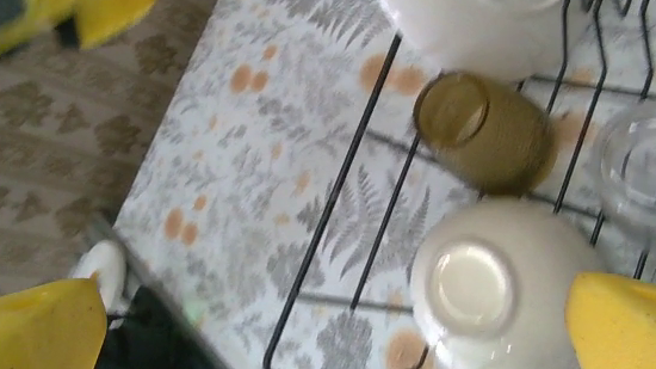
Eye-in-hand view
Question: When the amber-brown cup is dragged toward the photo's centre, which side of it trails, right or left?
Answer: Right.

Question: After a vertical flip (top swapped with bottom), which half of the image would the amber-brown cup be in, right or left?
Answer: Right.

